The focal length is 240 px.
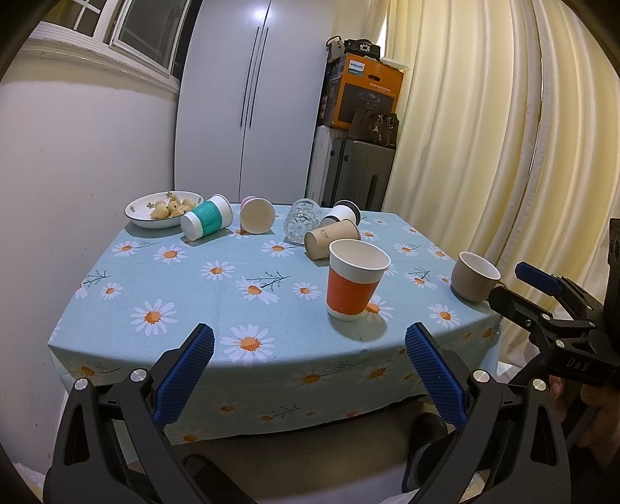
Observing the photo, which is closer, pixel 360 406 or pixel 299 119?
pixel 360 406

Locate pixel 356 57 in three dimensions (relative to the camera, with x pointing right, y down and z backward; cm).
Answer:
(28.7, -127.4, -108.9)

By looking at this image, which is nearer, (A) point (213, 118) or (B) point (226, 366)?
(B) point (226, 366)

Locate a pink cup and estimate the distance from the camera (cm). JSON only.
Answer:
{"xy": [257, 215], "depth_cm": 48.1}

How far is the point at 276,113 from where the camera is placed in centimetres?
144.6

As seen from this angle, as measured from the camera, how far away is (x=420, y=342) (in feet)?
0.30

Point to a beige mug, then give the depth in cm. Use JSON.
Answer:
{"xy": [475, 276], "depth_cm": 35.9}

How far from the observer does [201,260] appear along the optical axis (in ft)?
1.25

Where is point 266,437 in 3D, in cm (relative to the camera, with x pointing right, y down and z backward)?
(-11.6, 45.9, -48.4)

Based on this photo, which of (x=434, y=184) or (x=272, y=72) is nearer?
(x=434, y=184)

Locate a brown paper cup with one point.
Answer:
(331, 237)

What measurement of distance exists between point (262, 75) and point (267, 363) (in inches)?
68.54

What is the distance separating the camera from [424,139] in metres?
1.13

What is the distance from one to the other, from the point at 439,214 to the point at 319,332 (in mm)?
1141

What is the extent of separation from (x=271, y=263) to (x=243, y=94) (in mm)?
1500

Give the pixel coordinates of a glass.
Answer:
[301, 220]

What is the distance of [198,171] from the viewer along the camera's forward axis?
1508 millimetres

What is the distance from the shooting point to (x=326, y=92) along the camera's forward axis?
4.643ft

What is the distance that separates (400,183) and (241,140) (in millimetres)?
1109

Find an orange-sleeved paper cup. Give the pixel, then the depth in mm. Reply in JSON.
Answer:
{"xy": [355, 280], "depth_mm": 273}

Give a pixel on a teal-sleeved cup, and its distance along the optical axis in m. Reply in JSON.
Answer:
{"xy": [206, 220], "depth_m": 0.421}

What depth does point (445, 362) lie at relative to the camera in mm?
73

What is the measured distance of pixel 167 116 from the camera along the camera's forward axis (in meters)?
1.15
